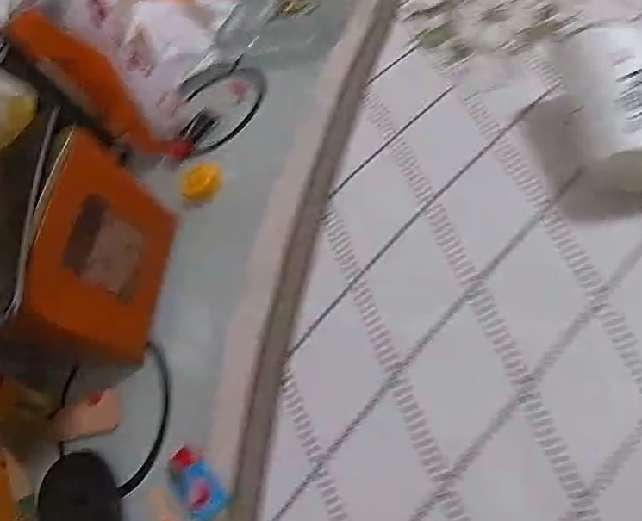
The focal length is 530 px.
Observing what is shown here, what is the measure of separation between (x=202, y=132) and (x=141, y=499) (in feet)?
0.949

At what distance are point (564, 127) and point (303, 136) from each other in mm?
181

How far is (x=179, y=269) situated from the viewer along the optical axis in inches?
14.94

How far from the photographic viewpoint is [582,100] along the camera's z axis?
0.847 ft

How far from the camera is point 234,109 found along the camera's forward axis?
44.4 centimetres

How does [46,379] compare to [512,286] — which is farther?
[46,379]

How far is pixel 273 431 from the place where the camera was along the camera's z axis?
28.5 centimetres

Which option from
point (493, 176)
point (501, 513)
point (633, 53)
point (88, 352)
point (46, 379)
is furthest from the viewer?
point (46, 379)

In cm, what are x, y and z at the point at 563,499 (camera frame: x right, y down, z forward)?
(11.1, 11.0, 20.9)

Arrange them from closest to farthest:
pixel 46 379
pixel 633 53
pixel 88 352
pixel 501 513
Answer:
pixel 501 513 → pixel 633 53 → pixel 88 352 → pixel 46 379

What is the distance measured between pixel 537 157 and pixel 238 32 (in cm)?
32.2

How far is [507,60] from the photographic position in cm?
35.5

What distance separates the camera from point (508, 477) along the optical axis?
8.83 inches

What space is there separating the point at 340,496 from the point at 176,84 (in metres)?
0.393

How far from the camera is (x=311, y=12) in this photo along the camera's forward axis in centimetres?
46.2

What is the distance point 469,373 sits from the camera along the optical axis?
0.843 feet

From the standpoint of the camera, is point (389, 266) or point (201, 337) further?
point (201, 337)

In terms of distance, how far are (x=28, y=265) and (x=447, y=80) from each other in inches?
11.62

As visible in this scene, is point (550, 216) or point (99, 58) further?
point (99, 58)

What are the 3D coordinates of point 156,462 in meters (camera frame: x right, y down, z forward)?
(-0.112, 0.121, 0.315)

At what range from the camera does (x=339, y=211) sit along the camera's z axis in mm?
338

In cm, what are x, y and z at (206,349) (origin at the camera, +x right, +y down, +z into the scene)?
(-7.5, 5.4, 33.6)

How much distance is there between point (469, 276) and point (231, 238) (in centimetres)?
17.1
